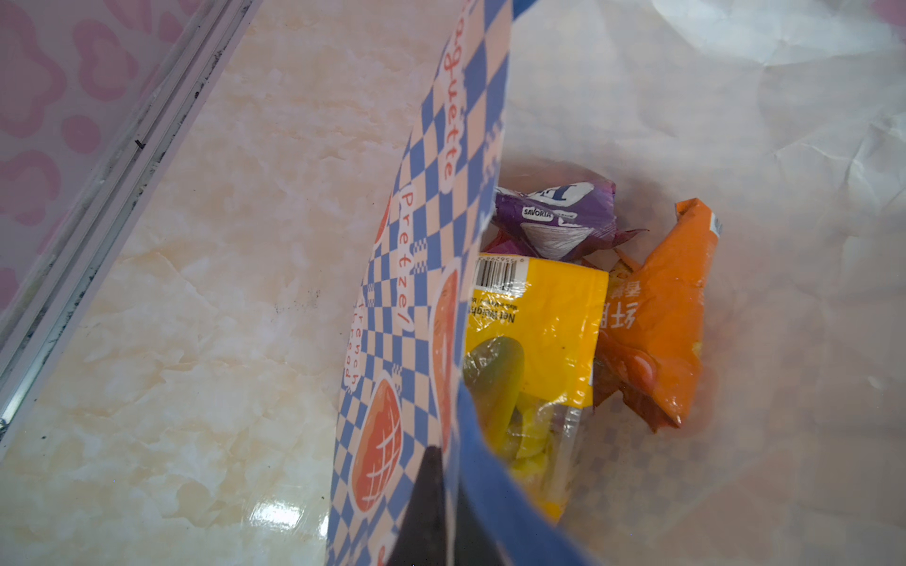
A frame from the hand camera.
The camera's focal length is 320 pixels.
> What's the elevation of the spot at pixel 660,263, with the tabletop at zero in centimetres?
17 cm
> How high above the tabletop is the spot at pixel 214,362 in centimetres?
0 cm
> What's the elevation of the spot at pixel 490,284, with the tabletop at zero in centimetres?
17 cm
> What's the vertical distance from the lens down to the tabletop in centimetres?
32 cm
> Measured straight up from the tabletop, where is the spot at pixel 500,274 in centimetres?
17 cm
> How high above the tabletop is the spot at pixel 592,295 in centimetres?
18 cm
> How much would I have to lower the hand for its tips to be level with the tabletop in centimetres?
22 cm
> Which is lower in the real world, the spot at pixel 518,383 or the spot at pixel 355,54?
the spot at pixel 355,54
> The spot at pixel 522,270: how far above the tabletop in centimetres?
17 cm
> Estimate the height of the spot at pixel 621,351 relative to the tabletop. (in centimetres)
16 cm
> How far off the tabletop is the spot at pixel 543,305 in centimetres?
17 cm
